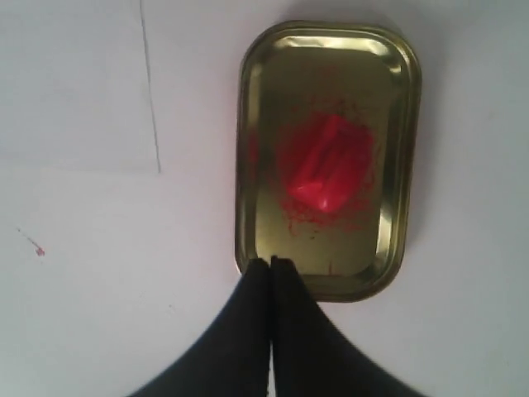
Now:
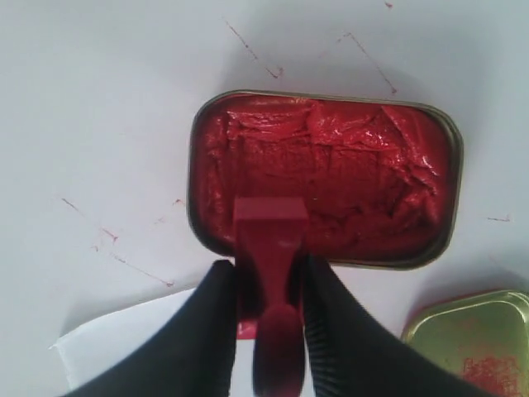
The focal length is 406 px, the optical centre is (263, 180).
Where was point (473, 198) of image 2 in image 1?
out of view
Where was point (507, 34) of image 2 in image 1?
out of view
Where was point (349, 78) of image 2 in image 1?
out of view
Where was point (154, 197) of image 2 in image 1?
out of view
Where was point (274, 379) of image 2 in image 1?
moved
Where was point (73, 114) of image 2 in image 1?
out of view
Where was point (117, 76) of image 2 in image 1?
out of view
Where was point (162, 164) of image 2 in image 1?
out of view
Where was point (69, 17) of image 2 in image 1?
out of view
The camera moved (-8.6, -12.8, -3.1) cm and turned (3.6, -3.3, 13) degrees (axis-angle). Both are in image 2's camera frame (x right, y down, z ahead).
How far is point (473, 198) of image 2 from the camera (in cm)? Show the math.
Same point in image 1: out of view, so can't triangulate
Estimated depth ≈ 22.7 cm
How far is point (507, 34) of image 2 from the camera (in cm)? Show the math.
Same point in image 1: out of view, so can't triangulate
Estimated depth ≈ 22.1 cm
